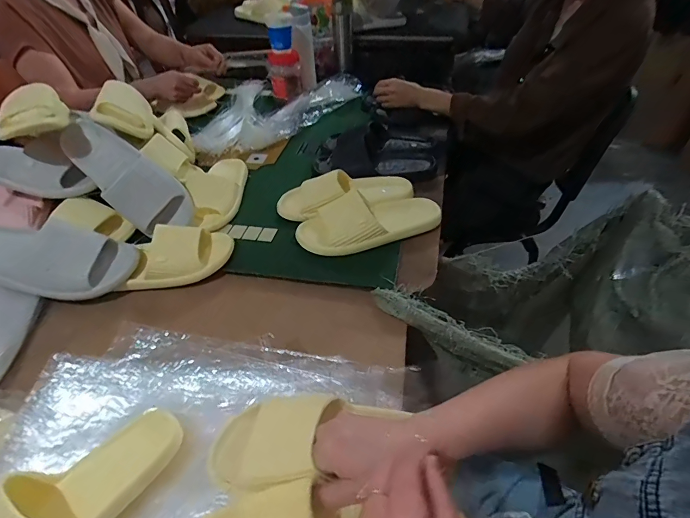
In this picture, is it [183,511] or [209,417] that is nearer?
[183,511]

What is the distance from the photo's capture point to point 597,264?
774mm

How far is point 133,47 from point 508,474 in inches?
62.91

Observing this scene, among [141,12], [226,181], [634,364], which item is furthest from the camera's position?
[141,12]

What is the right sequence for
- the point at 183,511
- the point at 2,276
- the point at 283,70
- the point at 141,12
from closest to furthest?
the point at 183,511
the point at 2,276
the point at 283,70
the point at 141,12

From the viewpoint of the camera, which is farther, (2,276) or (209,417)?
(2,276)

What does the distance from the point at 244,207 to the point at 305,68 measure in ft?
2.002

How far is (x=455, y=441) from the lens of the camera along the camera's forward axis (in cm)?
36.4

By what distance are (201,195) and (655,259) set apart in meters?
0.869

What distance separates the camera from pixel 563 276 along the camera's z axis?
2.599 ft

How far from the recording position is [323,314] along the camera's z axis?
0.634 m

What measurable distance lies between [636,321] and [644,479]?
58.4cm

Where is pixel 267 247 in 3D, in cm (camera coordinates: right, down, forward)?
(-14.1, -2.1, 70.6)

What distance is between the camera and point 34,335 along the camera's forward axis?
608mm

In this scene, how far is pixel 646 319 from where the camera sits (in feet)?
2.280

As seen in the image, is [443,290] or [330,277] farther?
[443,290]

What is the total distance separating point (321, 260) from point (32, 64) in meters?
0.944

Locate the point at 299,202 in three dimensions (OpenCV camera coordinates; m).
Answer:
(-0.089, -0.109, 0.754)

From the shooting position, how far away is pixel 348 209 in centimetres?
68.6

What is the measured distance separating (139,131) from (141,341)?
1.462 ft

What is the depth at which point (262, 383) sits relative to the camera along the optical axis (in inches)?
19.98

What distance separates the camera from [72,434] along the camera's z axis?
0.465m

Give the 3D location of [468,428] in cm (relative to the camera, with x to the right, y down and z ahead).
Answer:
(11.7, 16.1, 37.0)
